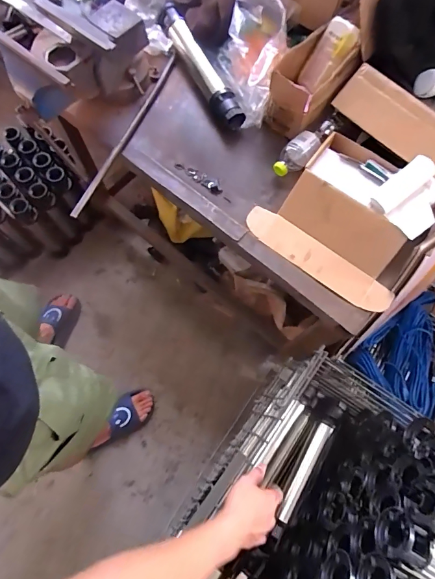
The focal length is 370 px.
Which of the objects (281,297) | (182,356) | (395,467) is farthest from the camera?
(182,356)

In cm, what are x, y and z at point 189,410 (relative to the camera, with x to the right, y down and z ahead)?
(-9.7, 42.7, 137.4)

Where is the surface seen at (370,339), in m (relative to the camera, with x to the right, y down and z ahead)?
(0.547, 0.175, 1.327)

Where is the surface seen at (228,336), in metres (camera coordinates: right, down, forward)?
(0.043, 0.174, 1.425)

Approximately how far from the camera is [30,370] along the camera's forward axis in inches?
21.62

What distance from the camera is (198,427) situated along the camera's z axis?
137.8 centimetres

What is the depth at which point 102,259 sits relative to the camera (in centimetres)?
155.4

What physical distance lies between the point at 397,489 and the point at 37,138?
144.6 centimetres

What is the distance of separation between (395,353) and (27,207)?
1351 millimetres

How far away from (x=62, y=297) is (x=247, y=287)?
721mm

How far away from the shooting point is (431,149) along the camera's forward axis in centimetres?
78.8

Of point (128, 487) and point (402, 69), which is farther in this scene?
point (128, 487)

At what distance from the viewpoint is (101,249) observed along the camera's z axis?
5.121 ft

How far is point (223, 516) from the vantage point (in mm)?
541

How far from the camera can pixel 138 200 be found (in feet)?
5.43

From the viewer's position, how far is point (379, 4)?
763mm

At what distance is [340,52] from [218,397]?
3.647 feet

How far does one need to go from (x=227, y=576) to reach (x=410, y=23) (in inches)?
49.65

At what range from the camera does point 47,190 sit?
1251 millimetres

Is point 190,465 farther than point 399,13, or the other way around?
point 190,465

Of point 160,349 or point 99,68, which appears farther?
point 160,349

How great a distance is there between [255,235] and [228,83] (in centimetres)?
41.2

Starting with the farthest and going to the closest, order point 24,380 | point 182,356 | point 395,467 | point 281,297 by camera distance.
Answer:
point 182,356 → point 281,297 → point 395,467 → point 24,380
